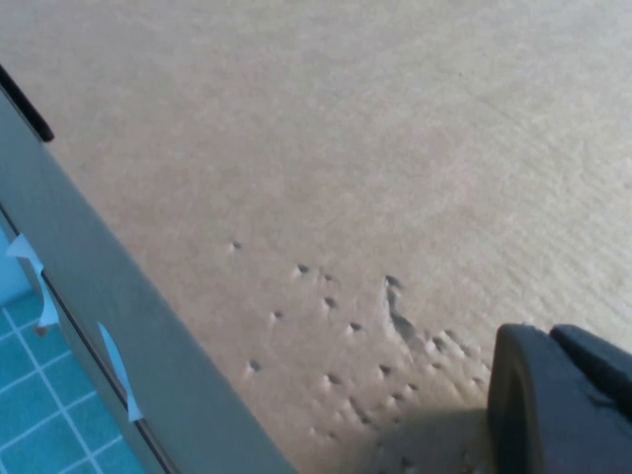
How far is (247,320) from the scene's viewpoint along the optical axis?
0.128 metres

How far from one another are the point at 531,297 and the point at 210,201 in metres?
0.078

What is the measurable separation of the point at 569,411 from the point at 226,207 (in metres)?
0.088

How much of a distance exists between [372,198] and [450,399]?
53 millimetres

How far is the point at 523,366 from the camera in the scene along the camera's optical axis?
97 mm

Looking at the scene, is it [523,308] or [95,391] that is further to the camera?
[95,391]

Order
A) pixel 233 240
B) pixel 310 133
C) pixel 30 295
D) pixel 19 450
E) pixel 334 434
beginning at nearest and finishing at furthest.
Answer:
pixel 334 434, pixel 233 240, pixel 310 133, pixel 19 450, pixel 30 295

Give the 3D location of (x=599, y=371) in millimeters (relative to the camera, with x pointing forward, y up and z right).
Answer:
(96, -20, 46)

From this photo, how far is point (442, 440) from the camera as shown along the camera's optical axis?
0.115 metres

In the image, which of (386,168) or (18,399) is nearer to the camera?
(386,168)

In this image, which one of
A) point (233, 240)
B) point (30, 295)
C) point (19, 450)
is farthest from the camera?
point (30, 295)

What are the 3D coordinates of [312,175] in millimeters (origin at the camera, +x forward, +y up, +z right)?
(152, 18, 1)

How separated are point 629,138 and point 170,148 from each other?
0.127m

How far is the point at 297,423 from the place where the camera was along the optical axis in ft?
0.380

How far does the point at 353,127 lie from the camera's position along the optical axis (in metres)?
0.163

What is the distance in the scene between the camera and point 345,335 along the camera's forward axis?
12.7 cm

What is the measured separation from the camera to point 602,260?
143 millimetres

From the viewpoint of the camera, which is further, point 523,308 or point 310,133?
point 310,133

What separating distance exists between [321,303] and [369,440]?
31 mm

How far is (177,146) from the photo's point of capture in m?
0.156

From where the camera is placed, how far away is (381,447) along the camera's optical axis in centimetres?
11.4

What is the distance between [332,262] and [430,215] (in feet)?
0.093

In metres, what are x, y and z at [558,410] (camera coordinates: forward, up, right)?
(0.085, -0.023, 0.035)
